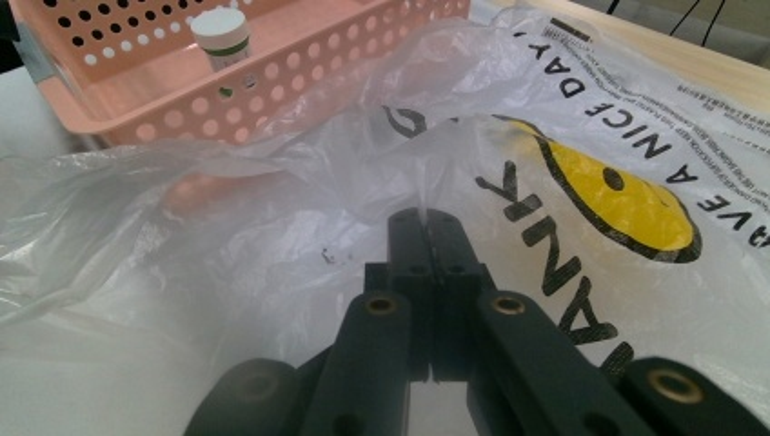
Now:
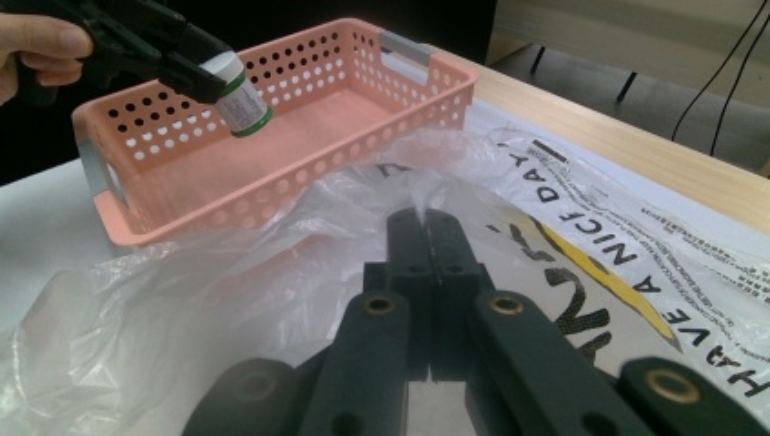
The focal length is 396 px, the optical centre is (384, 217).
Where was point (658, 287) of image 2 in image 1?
[694, 176]
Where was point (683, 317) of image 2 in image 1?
[723, 202]
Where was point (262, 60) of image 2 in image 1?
out of view
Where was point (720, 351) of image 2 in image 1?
[763, 231]
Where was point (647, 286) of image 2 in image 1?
[682, 175]
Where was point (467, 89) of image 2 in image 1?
out of view
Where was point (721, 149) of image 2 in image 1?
hidden
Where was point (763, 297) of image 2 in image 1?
out of view
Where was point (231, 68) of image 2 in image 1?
out of view
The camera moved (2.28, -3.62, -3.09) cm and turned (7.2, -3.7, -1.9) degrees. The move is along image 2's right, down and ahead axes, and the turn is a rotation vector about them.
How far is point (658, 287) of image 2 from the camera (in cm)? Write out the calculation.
In image 1: (694, 176)
Lens distortion: small
With the camera's turn undone = (694, 176) rotated by (-7.2, 3.7, 1.9) degrees = (737, 236)
Shift in x = 737 - 658 = 79 px
Pixels from centre = 737 - 384 = 353 px
Depth = (focal length * move right - pixels from centre * move ahead) / shift = (396 * 2.28 - 353 * (-3.09)) / 79 = (902.88 - (-1090.77)) / 79 = 1993.65 / 79 = 25.2 cm
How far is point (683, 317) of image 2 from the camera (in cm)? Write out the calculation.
In image 1: (723, 202)
Lens distortion: small
With the camera's turn undone = (723, 202) rotated by (-7.2, 3.7, 1.9) degrees = (771, 265)
Shift in x = 771 - 683 = 88 px
Pixels from centre = 771 - 384 = 387 px
Depth = (focal length * move right - pixels from centre * move ahead) / shift = (396 * 2.28 - 387 * (-3.09)) / 88 = (902.88 - (-1195.83)) / 88 = 2098.71 / 88 = 23.8 cm
